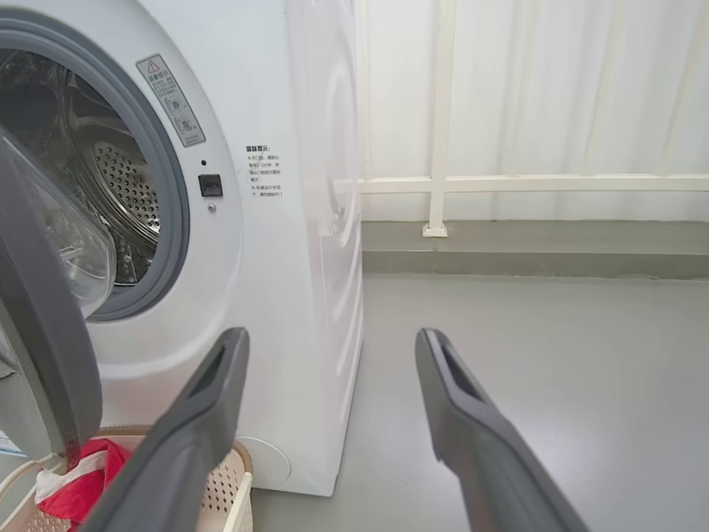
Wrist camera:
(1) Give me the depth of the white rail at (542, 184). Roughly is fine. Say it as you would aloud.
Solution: Forty-six inches.
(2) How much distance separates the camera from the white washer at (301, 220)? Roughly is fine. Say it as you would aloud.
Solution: Fifteen inches.
